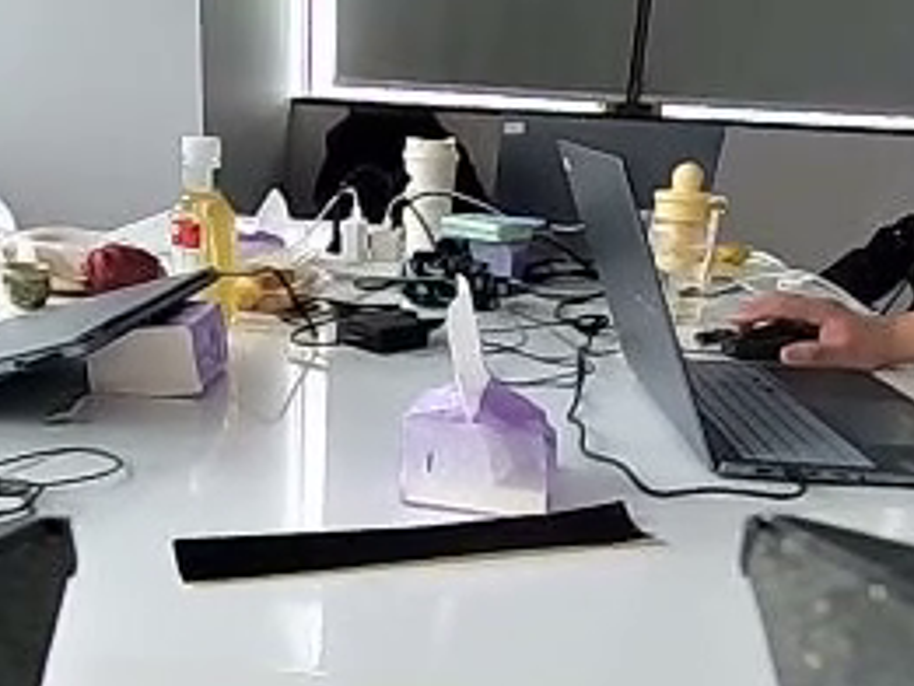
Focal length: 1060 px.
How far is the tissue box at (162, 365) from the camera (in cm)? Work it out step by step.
Real size ~ 11.6 cm
Edge pixels: (102, 394), (226, 336)
Size in the image = sqrt((226 - 102)**2 + (394 - 336)**2) = 137 px
Depth = focal length * real size / size in the image = 1060 * 11.6 / 137 = 89.8 cm
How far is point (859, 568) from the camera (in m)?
0.08
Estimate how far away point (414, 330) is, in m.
1.07
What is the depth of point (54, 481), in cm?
67.4
